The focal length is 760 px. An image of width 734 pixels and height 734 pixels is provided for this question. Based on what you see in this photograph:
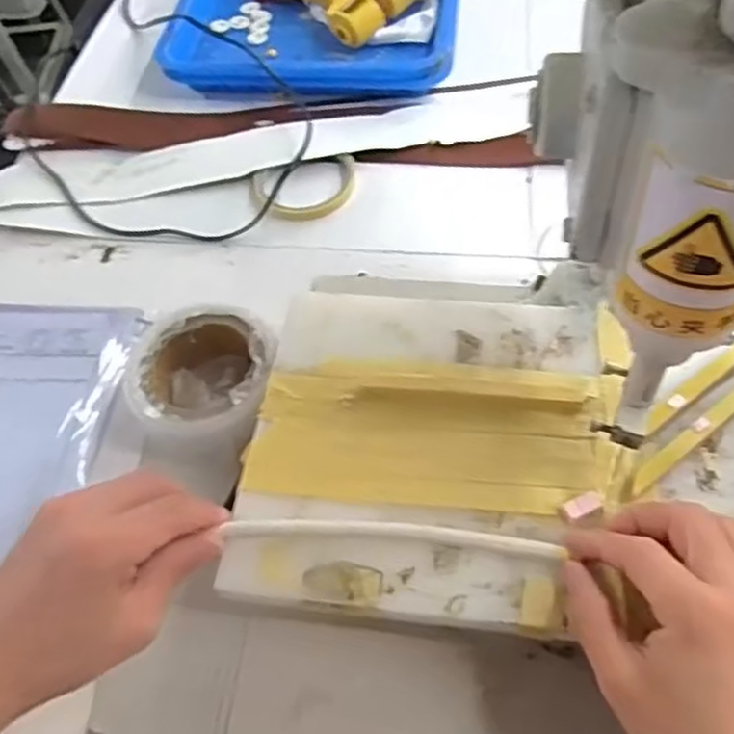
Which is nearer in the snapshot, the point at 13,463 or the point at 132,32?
the point at 13,463

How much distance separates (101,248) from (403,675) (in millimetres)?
407

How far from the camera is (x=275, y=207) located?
61.8cm

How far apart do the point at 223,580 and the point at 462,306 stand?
0.724 feet

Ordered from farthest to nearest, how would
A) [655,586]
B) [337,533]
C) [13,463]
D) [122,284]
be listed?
1. [122,284]
2. [13,463]
3. [337,533]
4. [655,586]

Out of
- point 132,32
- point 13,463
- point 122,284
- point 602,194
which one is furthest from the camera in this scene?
point 132,32

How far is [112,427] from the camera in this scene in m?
0.54

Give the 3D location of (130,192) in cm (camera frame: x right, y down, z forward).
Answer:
(-20.5, -15.3, 65.3)

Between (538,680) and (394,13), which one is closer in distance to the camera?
(538,680)

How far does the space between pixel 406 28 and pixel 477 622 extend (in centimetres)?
54.9

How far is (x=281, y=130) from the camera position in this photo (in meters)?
0.67

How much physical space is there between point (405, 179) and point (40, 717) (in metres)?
0.46

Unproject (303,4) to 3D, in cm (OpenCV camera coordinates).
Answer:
(-6.6, -37.7, 75.1)

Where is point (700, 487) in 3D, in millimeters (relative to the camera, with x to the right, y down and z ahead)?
(183, 65, 419)

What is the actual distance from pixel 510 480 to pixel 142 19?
2.148 feet

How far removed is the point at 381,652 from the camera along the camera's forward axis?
454 mm

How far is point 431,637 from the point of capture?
1.500 ft

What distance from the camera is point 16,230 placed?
0.64 m

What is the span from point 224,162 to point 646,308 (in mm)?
455

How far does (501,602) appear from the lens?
40.2 cm

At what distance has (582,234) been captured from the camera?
296mm

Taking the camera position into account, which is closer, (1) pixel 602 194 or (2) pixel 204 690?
(1) pixel 602 194

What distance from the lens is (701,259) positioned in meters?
0.26
